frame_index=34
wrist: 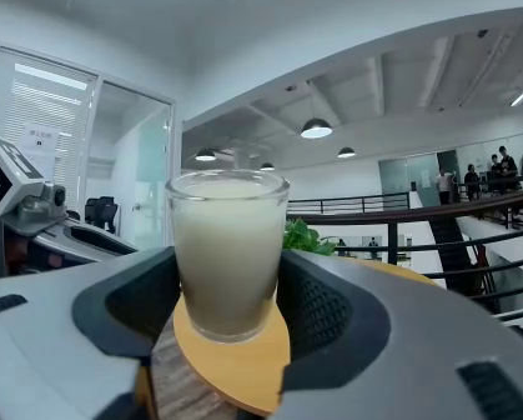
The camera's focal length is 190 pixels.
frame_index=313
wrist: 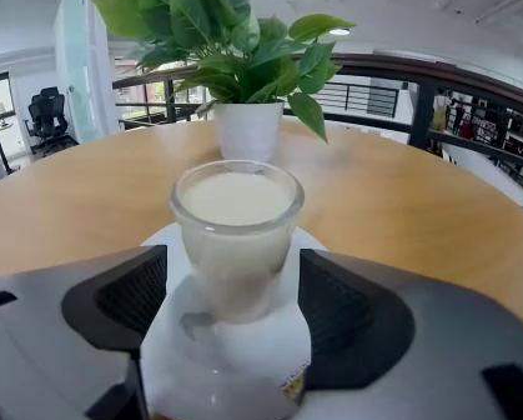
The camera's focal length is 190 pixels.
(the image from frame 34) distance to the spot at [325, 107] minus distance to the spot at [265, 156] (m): -2.34
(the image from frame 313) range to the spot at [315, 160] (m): 0.31
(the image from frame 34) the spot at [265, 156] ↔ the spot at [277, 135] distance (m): 1.11
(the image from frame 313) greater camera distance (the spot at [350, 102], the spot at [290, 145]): spot at [350, 102]
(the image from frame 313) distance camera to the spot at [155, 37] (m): 0.12
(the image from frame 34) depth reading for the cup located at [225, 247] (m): 0.06
